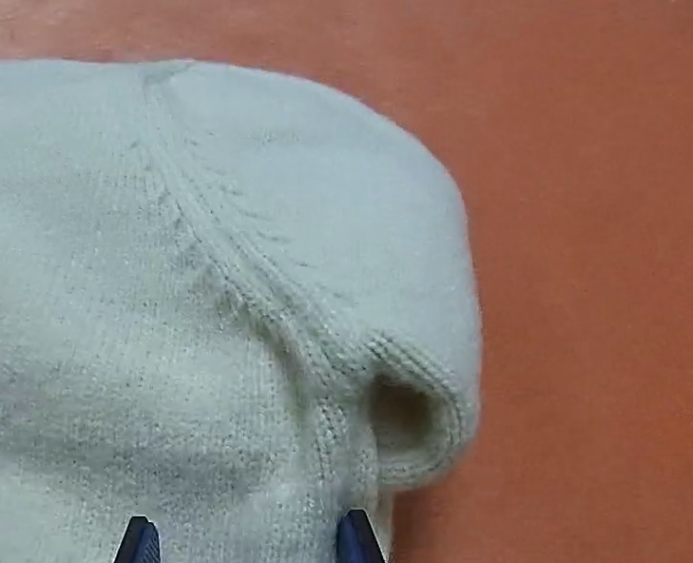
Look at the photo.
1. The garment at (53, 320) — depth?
0.13 m
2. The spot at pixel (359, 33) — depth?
0.44 m
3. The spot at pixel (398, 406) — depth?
0.13 m
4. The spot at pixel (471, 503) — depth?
0.17 m
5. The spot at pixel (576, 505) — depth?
0.18 m
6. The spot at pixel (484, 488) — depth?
0.18 m
